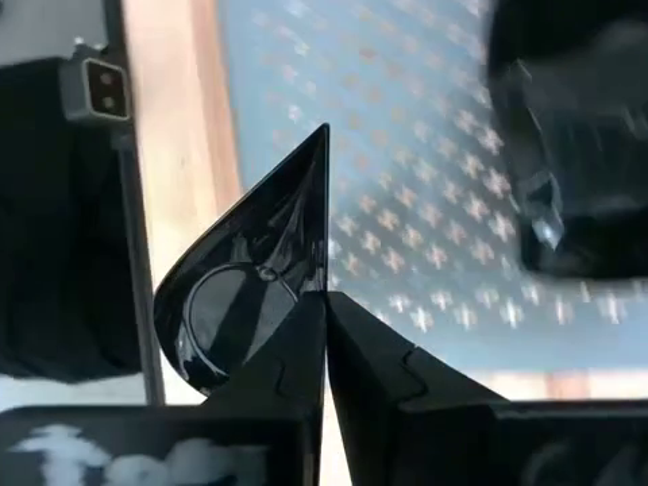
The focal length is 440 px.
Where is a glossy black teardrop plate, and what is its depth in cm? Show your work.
Location: (238, 278)
Edges: (165, 354), (327, 202)
Span in pixels = sqrt((327 - 165)^2 + (354 - 202)^2) = 222 px
Real span: about 6.9 cm
Depth = focal length * real span / span in pixels = 440 * 6.9 / 222 = 13.7 cm
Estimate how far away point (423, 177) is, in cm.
16.4
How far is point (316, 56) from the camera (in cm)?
17.1
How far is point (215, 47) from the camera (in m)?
0.346
